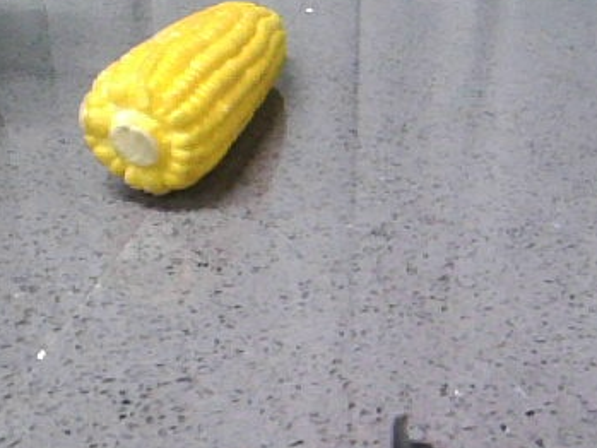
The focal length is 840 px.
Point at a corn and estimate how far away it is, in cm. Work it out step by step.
Pixel: (165, 110)
Endpoints: (143, 42), (236, 135)
Size in pixels = √((236 − 143)² + (135 − 42)²) = 132 px
True size ≈ 4.7 cm
Depth = focal length × true size ÷ size in pixels = 840 × 4.7 ÷ 132 = 29.9 cm
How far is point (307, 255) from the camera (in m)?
0.29
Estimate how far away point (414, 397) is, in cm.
22.6
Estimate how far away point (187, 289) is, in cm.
26.5
